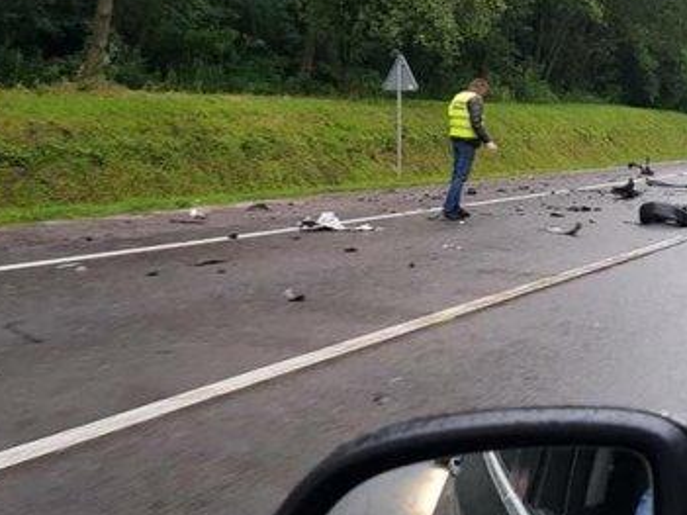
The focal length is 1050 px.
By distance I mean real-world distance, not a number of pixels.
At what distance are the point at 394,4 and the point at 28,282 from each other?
20.4 meters

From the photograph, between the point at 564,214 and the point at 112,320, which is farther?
the point at 564,214

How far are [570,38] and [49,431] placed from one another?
54.0 metres

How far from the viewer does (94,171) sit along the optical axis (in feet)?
59.6

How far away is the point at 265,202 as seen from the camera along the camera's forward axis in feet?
57.0

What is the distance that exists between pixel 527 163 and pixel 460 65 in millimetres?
10015

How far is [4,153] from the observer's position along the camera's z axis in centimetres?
1672

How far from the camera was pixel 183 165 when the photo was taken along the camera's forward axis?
1997 cm

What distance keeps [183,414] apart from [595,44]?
54.7m

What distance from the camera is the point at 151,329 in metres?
7.33

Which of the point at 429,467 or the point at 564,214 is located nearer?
the point at 429,467

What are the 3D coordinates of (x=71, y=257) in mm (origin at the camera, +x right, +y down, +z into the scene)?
(-2744, -4, 10837)

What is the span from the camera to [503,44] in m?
44.0

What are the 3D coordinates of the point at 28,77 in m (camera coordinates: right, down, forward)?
(-7.18, -4.12, 24.40)

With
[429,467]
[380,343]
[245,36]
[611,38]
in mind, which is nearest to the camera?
[429,467]

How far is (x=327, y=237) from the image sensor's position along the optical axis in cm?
1274

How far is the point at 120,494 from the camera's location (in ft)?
13.9

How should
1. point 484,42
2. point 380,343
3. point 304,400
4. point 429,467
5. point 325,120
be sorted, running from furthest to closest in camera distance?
point 484,42
point 325,120
point 380,343
point 304,400
point 429,467

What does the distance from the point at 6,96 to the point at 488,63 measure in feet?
90.4

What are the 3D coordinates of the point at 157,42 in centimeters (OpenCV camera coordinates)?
(-553, -643, 3159)

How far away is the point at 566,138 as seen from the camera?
35.9m

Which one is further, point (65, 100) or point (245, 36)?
point (245, 36)

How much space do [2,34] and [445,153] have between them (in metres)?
12.2
